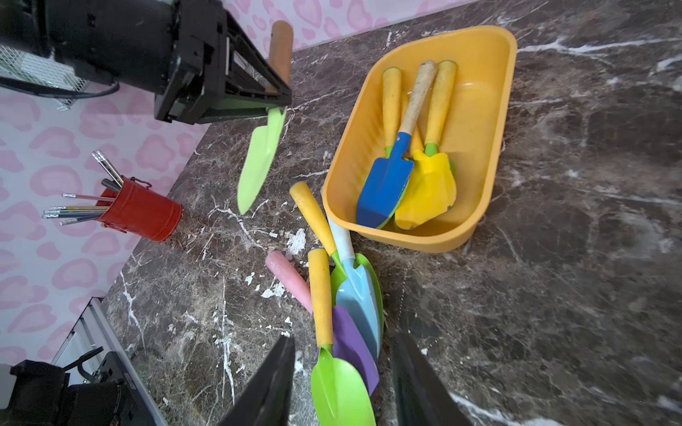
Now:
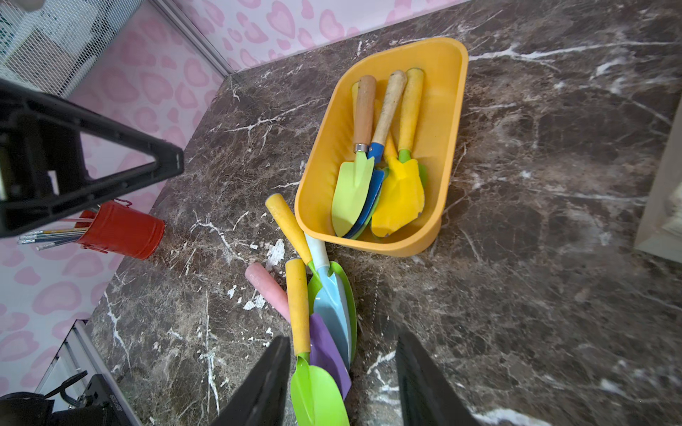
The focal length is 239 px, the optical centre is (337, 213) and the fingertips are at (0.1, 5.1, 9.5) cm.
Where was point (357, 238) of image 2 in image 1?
[382, 229]
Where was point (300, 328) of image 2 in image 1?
[323, 320]
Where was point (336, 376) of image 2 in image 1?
[361, 371]
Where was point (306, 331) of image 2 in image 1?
[329, 322]
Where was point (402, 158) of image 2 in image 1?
[429, 152]
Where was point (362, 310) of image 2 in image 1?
[388, 305]
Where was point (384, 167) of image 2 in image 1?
[412, 159]
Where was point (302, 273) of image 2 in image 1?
[325, 264]
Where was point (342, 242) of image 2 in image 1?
[374, 233]
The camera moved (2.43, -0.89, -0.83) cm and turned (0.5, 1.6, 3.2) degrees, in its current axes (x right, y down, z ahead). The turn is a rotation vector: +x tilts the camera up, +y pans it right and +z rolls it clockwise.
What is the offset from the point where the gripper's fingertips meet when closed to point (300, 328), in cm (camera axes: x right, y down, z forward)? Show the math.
Same point in image 1: (323, 320)
Lens distortion: small
Without the rotation = (323, 320) rotated by (-0.5, -1.6, -3.2) degrees = (322, 324)
Parallax in x = 322 - 300 = 22 px
Pixels from centre = 322 - 337 = -15 px
Depth = (focal length * move right - pixels from centre * move ahead) / parallax = (239 * 2.43 - (-15) * (-0.83)) / 22 = (580.77 - 12.45) / 22 = 568.32 / 22 = 25.8 cm
Right of the camera ≈ -4.0 cm
Down from the camera ≈ 11.6 cm
From the fingertips = (right, down, depth) - fingertips = (-4.0, 11.6, 25.8) - (0.1, 5.1, 9.5) = (-4.1, 6.5, 16.3) cm
Would closing now pinch that exact spot? no
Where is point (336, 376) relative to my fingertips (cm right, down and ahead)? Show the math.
Same point in image 1: (361, 371)
Lens distortion: small
Without the rotation = (361, 371) rotated by (-0.5, -1.6, -3.2) degrees = (363, 372)
Parallax in x = 363 - 336 = 27 px
Pixels from centre = 363 - 337 = 26 px
Depth = (focal length * move right - pixels from centre * move ahead) / parallax = (239 * 2.43 - 26 * (-0.83)) / 27 = (580.77 - (-21.58)) / 27 = 602.35 / 27 = 22.3 cm
Right of the camera ≈ -0.2 cm
Down from the camera ≈ 14.2 cm
From the fingertips = (right, down, depth) - fingertips = (-0.2, 14.2, 22.3) - (0.1, 5.1, 9.5) = (-0.3, 9.1, 12.8) cm
Would closing now pinch that exact spot? no
